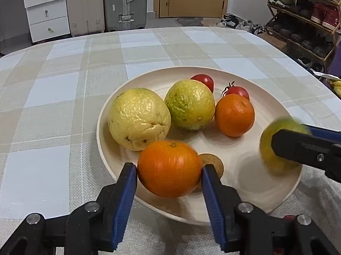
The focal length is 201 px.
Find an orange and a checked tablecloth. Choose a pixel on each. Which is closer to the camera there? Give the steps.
Orange: at (169, 168), depth ≈ 11.3 cm
Checked tablecloth: at (43, 108), depth ≈ 25.9 cm
Comparison: 11.3 < 25.9
Closer: orange
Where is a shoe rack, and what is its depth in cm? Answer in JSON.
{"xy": [310, 0], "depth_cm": 124.3}
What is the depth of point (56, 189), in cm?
17.1
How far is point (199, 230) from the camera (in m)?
0.151
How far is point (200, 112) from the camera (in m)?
0.204
